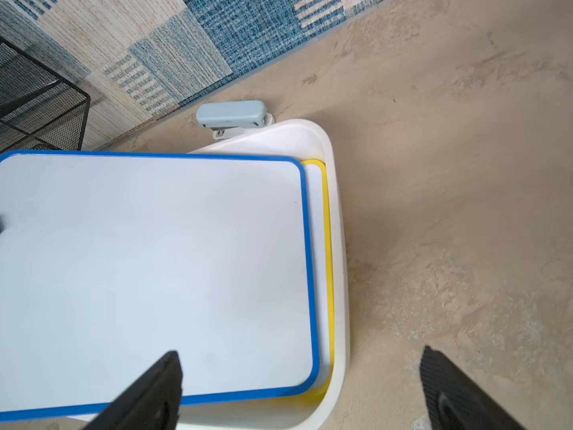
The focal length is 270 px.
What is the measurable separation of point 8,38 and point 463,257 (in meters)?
0.688

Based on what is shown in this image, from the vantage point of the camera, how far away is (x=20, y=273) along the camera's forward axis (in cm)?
22.7

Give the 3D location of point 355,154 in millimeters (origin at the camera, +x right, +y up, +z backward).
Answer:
(81, 65, -307)

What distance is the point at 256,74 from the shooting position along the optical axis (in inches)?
17.53

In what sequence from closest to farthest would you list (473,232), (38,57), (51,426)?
1. (473,232)
2. (51,426)
3. (38,57)

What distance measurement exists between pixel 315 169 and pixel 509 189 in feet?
0.570

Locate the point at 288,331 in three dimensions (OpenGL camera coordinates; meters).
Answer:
(0.002, -0.085, -0.210)

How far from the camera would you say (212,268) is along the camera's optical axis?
229mm

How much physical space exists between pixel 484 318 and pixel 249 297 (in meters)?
0.188

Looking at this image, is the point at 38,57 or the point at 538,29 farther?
the point at 38,57

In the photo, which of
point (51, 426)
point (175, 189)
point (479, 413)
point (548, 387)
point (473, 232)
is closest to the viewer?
point (479, 413)

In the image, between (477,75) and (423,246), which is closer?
(423,246)

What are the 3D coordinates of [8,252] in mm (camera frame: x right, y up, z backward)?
(-226, -29, -233)

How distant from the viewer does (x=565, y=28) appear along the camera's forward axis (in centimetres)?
25.0

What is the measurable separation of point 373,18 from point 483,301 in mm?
364

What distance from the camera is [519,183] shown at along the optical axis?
0.725 feet

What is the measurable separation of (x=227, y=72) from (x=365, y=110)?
0.295 m

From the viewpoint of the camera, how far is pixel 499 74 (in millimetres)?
263

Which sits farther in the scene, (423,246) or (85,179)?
(85,179)

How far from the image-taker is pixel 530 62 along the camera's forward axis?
9.95 inches

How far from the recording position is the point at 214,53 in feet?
1.543

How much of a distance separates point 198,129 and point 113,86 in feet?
0.638

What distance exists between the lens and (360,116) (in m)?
0.323
